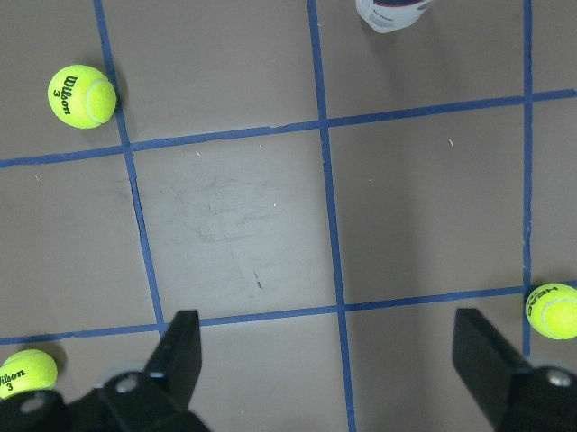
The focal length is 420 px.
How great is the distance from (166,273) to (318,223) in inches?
8.14

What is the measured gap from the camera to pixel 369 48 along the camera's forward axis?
482 millimetres

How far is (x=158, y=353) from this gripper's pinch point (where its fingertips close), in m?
0.066

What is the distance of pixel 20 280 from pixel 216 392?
11.80 inches

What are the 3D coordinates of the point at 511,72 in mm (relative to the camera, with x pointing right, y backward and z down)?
(249, -486, -165)

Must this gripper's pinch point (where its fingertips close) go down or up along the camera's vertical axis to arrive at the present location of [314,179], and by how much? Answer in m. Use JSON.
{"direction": "up", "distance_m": 0.082}

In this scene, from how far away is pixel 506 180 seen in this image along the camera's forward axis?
513mm

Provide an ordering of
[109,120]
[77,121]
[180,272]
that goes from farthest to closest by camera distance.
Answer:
[180,272], [109,120], [77,121]

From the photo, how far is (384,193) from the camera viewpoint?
1.699 feet

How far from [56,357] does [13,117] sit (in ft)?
1.052

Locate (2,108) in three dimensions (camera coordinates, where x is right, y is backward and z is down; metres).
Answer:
(-0.350, -0.500, -0.127)

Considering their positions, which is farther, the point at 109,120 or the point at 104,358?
the point at 104,358

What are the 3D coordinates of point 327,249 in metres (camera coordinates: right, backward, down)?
(0.040, -0.535, 0.045)

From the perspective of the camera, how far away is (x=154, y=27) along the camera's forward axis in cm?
47.9

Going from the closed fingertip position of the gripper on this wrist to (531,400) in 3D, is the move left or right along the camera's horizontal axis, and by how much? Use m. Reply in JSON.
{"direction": "right", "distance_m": 0.039}

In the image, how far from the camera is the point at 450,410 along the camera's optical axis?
0.583m

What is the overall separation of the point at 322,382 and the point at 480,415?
227 millimetres

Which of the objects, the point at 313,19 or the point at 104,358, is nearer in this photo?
the point at 313,19

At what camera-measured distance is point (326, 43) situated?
48.1 cm

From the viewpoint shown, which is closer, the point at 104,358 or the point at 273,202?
the point at 273,202

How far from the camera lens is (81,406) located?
0.099m

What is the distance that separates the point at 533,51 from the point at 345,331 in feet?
1.336

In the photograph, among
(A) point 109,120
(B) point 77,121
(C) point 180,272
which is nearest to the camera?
(B) point 77,121

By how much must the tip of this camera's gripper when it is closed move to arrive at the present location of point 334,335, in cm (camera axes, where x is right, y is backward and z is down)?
(4.0, -40.1, 12.2)

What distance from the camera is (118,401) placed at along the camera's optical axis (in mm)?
92

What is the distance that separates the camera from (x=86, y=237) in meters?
0.535

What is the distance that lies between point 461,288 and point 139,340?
431 mm
